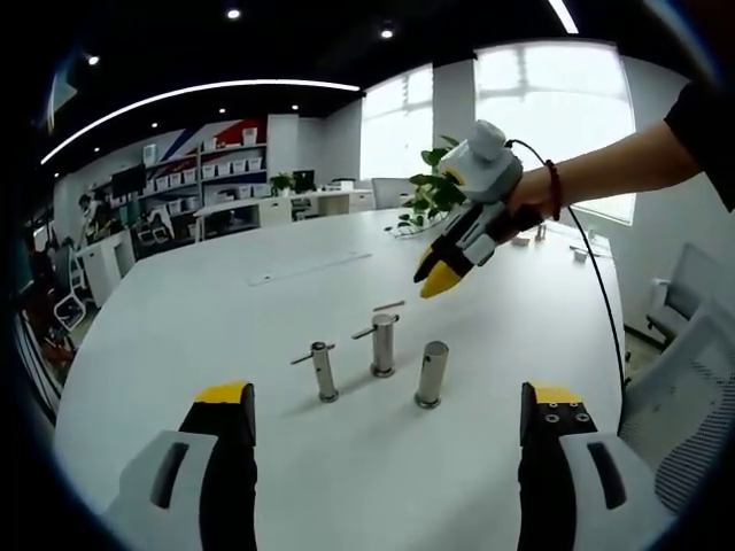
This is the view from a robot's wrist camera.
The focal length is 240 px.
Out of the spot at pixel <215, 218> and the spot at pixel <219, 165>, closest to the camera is the spot at pixel <215, 218>.
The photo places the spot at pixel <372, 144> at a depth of three hundred ninety centimetres.
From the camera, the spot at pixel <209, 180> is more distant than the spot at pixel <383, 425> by three hundred fifty-four centimetres.
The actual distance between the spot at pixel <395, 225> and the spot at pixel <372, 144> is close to three hundred sixty-nine centimetres.
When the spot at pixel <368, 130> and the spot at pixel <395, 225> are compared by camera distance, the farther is the spot at pixel <368, 130>.
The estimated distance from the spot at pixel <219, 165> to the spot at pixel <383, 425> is five hundred forty-three centimetres.
